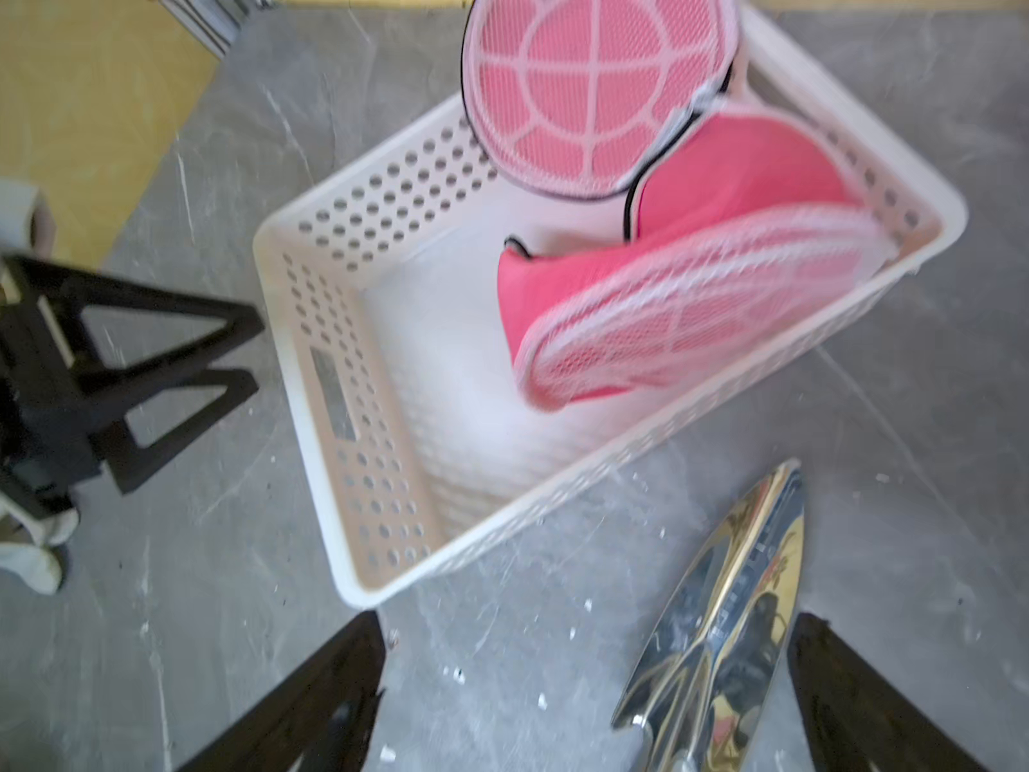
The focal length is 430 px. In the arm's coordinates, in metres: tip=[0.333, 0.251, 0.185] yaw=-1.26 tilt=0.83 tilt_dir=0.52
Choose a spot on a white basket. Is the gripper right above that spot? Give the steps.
White basket: at (378, 253)
Spot straight below the gripper: (645, 585)
Error right in the picture: about -0.204 m
Error up in the picture: about 0.231 m
Picture right, in the arm's axes = (cos(yaw), sin(yaw)) = (cos(-1.26), sin(-1.26)) = (0.306, -0.952)
Picture up, in the arm's axes = (-sin(yaw), cos(yaw)) = (0.952, 0.306)
Move = error right * picture right + error up * picture up = -0.204 * (0.306, -0.952) + 0.231 * (0.952, 0.306) = (0.157, 0.265) m
Goal = tip + move = (0.333, 0.251) + (0.157, 0.265) = (0.490, 0.516) m
Length of the move = sqrt(0.157^2 + 0.265^2) = 0.308 m
Lined up (within 0.02 m)? 0.308 >= 0.02, so no
